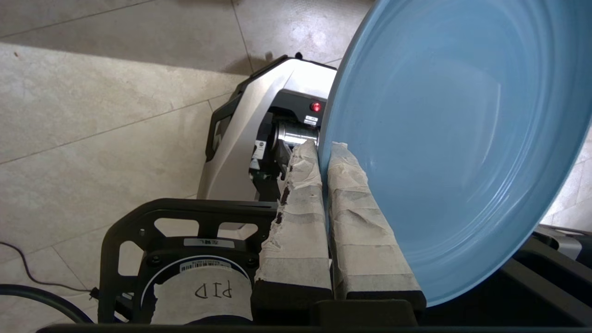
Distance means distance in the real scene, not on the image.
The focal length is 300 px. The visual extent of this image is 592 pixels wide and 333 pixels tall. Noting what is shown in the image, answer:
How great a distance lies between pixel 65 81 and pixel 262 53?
61.3cm

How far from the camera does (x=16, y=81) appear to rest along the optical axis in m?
0.87

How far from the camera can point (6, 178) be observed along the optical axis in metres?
0.97

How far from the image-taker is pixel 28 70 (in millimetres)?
869

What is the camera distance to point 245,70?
1.04 m

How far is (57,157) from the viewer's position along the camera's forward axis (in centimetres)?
97.7

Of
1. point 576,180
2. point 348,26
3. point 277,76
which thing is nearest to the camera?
point 277,76

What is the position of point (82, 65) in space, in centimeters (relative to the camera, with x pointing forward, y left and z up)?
(90.0, 65.1, 31.7)

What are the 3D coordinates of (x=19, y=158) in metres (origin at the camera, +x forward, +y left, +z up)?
(0.951, 0.888, 0.038)

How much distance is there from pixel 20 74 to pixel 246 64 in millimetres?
658

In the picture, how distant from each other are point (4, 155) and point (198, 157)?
582 mm

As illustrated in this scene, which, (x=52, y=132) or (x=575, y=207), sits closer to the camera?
(x=52, y=132)

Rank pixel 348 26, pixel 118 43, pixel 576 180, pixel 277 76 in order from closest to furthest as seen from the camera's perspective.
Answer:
pixel 277 76 < pixel 118 43 < pixel 348 26 < pixel 576 180

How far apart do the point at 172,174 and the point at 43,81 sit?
463 millimetres

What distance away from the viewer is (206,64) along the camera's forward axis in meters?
1.00

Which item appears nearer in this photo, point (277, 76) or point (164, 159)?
point (277, 76)

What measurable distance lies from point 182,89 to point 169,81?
4.8cm

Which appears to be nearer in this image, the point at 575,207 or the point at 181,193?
the point at 181,193

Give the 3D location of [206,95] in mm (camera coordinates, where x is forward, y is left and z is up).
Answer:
(1033, 313, 259)

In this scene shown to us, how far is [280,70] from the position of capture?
2.573ft

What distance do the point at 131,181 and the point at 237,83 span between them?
1.704ft

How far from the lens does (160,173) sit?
1.09m

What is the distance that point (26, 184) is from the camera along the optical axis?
38.78 inches
